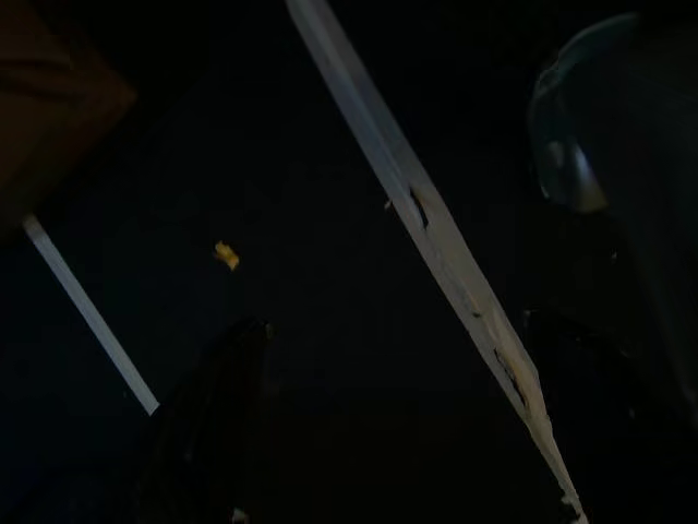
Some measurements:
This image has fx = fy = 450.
depth reading for pixel 544,382 (mm):
97
pixel 549,400 range from camera (mm):
95
line length pixel 549,400 to pixel 544,382 (mm):
4
